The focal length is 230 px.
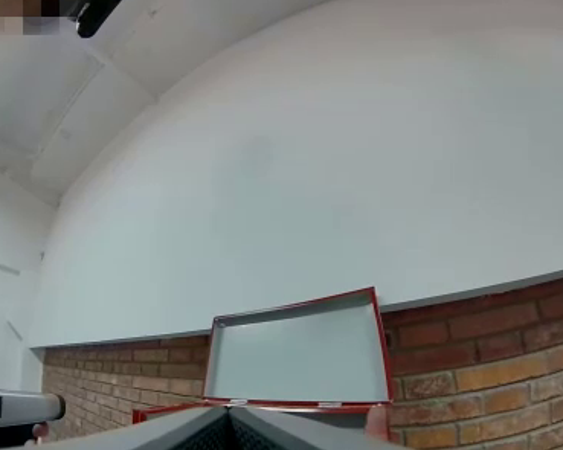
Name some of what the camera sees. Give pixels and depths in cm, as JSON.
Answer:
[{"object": "lid", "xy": [299, 354], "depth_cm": 38.6}]

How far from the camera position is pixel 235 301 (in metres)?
0.52

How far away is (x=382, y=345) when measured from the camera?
340 mm

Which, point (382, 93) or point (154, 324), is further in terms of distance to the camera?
point (382, 93)

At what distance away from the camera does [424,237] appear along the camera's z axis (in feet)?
1.45

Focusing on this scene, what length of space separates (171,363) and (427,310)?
2.670ft

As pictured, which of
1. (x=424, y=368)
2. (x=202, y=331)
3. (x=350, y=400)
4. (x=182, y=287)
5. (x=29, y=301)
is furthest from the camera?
(x=29, y=301)

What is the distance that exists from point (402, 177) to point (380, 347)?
36.7 centimetres

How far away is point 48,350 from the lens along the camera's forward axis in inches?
43.95

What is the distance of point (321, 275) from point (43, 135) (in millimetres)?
2576

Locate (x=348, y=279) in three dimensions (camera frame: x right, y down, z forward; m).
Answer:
(0.136, 0.105, 0.453)

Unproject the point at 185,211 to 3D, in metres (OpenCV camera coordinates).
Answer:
(-0.332, -0.058, 0.775)

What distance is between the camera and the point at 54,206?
1905 mm

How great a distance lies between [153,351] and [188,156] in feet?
2.71

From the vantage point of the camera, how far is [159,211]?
2.792ft

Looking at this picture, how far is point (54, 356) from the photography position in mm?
1037

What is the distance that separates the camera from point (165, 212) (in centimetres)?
82.6

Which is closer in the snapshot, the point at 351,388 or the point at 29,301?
the point at 351,388
